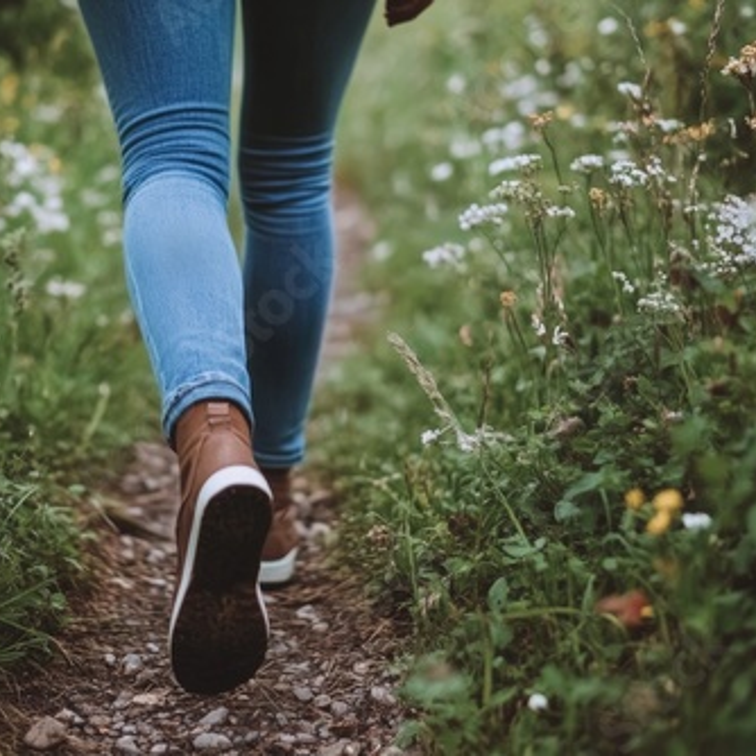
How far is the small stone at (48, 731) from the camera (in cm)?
178.0
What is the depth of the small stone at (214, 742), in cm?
180.1
